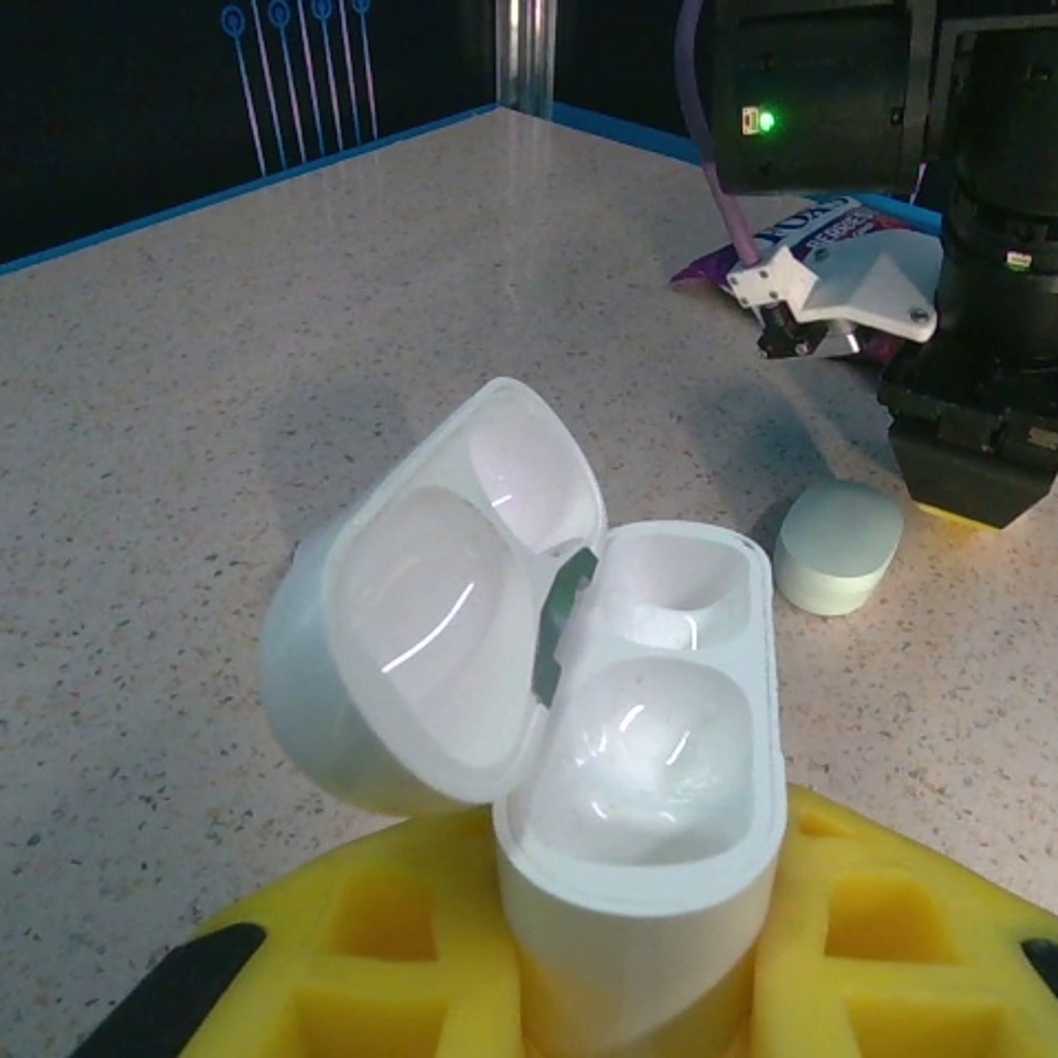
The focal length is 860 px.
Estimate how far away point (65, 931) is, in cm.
21.2
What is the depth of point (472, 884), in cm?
6.7
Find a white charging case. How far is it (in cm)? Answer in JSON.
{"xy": [474, 644], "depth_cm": 6.5}
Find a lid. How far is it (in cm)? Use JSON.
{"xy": [400, 638], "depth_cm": 5.8}
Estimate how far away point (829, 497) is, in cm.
32.9
